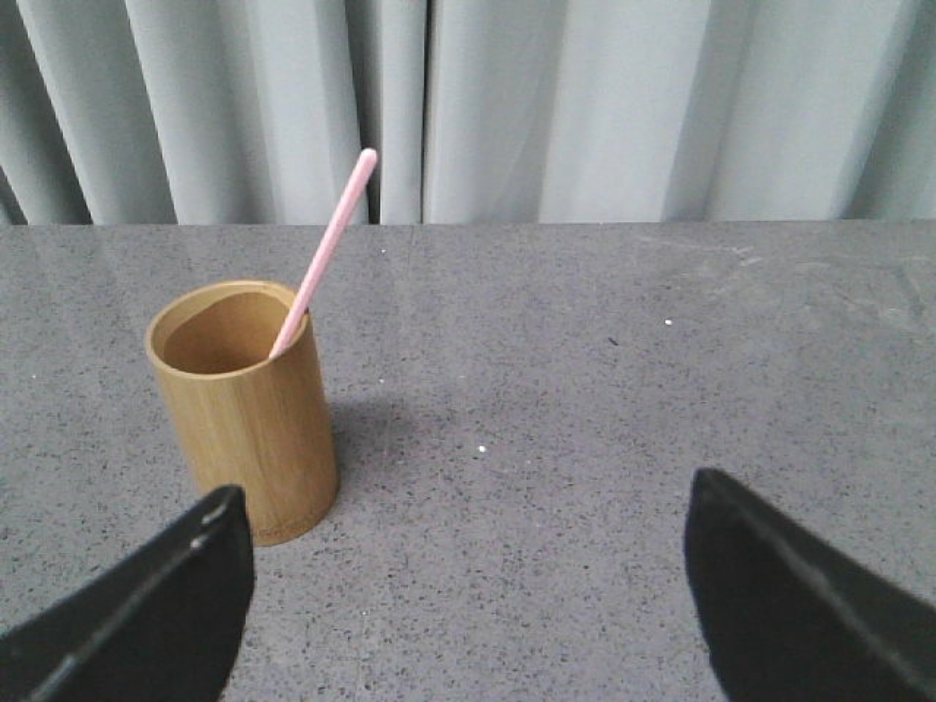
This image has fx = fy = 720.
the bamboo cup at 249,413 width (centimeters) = 7.5
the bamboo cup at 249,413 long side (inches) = 5.8
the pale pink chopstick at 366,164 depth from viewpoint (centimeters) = 33.2
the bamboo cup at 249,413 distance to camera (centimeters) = 34.8
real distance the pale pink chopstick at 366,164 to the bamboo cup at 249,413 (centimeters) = 13.1
